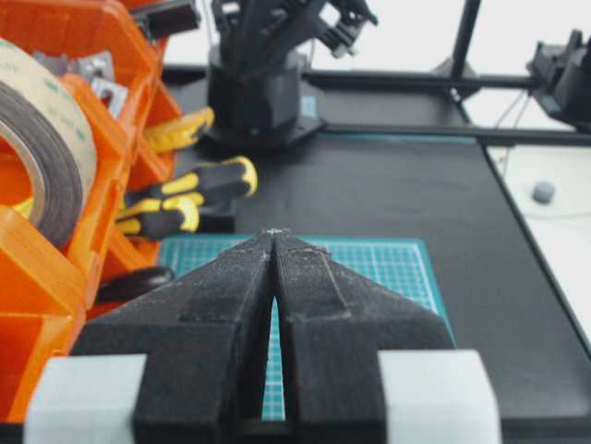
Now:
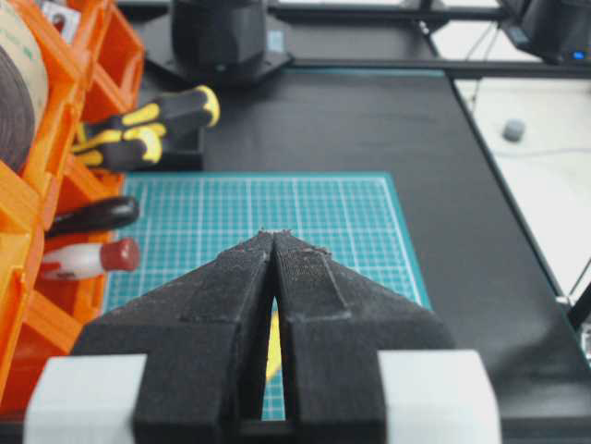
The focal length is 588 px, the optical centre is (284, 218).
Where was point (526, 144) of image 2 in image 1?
[556, 206]
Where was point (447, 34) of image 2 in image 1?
[478, 102]
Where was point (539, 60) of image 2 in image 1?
[570, 128]
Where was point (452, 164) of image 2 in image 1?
[485, 232]
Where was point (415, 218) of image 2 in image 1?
[448, 287]
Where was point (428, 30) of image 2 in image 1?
[460, 98]
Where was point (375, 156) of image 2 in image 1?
[407, 223]
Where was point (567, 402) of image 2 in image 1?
out of view
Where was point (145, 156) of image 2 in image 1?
[183, 226]
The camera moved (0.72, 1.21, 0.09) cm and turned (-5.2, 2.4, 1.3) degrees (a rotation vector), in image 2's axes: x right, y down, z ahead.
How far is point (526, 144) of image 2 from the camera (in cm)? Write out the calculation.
In image 1: (556, 206)
Lens distortion: small
Without the rotation = (556, 206) rotated by (5.2, -2.4, -1.3) degrees = (527, 147)
Parallax in y = 147 - 144 = 3 px, too small to triangulate
Estimated depth: about 178.0 cm
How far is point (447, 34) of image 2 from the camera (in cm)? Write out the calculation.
In image 1: (478, 102)
Lens distortion: small
Without the rotation = (478, 102) rotated by (5.2, -2.4, -1.3) degrees = (452, 43)
Parallax in y = 43 - 34 = 9 px, too small to triangulate
Estimated depth: about 93.3 cm
